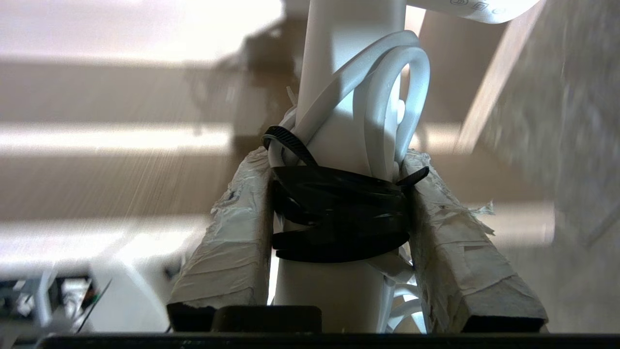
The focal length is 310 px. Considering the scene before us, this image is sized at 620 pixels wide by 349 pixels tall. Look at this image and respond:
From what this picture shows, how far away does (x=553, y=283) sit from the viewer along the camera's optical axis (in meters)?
0.294

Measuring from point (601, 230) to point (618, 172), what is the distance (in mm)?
49

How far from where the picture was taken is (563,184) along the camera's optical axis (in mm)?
283

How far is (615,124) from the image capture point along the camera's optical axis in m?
0.238

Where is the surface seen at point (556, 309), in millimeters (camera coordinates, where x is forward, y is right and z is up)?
(291, 234, -129)

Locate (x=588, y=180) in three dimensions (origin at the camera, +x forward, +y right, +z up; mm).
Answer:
(259, 235, -5)

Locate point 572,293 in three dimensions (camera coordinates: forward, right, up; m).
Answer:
(0.276, 0.236, -0.108)

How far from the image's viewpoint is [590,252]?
0.259 m

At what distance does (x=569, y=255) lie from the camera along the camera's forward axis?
277 mm

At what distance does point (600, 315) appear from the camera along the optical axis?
253mm

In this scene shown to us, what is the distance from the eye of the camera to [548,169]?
0.981 ft

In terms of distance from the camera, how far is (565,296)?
282mm

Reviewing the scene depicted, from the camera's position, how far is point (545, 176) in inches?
11.87
